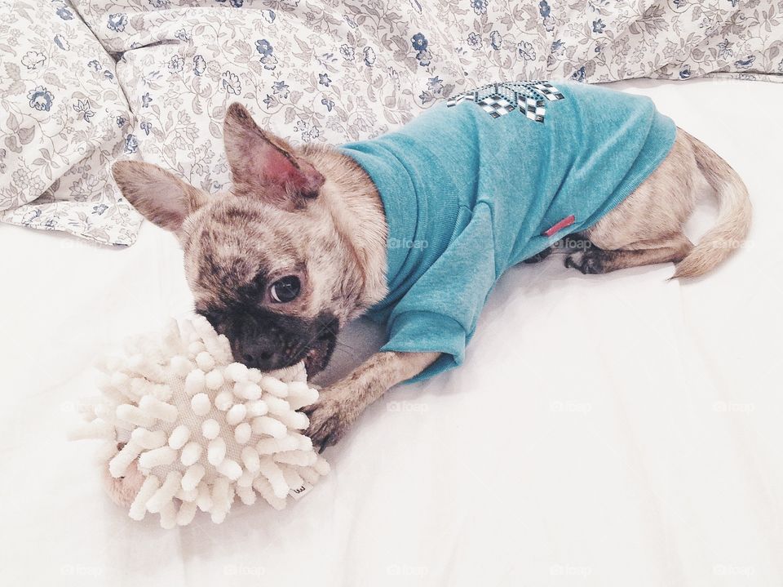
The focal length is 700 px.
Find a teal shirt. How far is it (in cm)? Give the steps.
Pixel: (497, 195)
Endpoints: (369, 310), (631, 95)
Size in pixels = √((631 - 369)² + (310 - 95)²) = 339 px
Real size ≈ 22.2 cm
Distance = focal length · real size / size in pixels = 700 · 22.2 / 339 = 45.8 cm
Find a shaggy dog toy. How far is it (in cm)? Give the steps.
Pixel: (200, 426)
Endpoints: (90, 404), (325, 460)
Size in pixels = √((325 - 90)² + (460 - 404)²) = 242 px
Real size ≈ 12.2 cm
Distance = focal length · real size / size in pixels = 700 · 12.2 / 242 = 35.3 cm
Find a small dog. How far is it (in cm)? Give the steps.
Pixel: (352, 220)
Endpoints: (191, 273), (724, 166)
Size in pixels = √((724 - 191)² + (273 - 166)²) = 544 px
Real size ≈ 34.0 cm
Distance = focal length · real size / size in pixels = 700 · 34.0 / 544 = 43.8 cm
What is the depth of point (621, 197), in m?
0.492
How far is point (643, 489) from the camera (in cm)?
37.5
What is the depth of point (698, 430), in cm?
39.6
